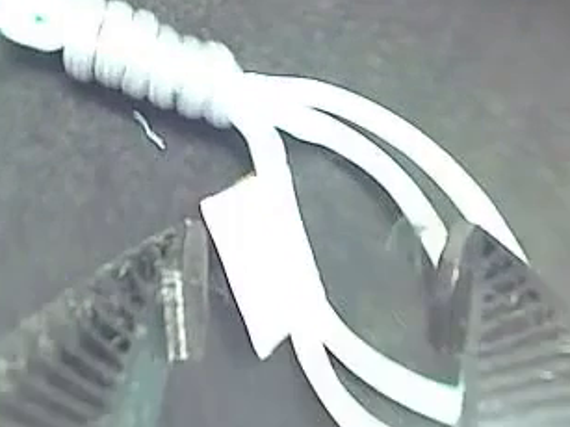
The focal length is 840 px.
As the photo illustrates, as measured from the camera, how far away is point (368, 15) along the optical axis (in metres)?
0.187

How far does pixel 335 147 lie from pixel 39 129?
0.063m

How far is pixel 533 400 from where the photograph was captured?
98 mm

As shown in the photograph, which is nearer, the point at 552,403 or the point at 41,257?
the point at 552,403

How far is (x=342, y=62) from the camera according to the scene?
0.186 meters

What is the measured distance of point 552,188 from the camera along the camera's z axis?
20.5 centimetres

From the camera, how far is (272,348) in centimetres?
18.6

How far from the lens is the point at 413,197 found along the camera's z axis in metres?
0.192

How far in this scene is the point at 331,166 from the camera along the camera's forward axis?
18.7 centimetres

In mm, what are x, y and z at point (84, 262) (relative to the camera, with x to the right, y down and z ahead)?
(-41, 10, 172)

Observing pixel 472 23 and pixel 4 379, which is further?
pixel 472 23

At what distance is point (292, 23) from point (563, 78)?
2.71 inches

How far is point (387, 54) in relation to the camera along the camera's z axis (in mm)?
189

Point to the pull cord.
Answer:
(149, 56)

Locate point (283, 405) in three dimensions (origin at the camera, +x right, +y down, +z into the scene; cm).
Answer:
(-0.1, 4.1, 18.9)

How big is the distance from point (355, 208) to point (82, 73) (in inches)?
2.63
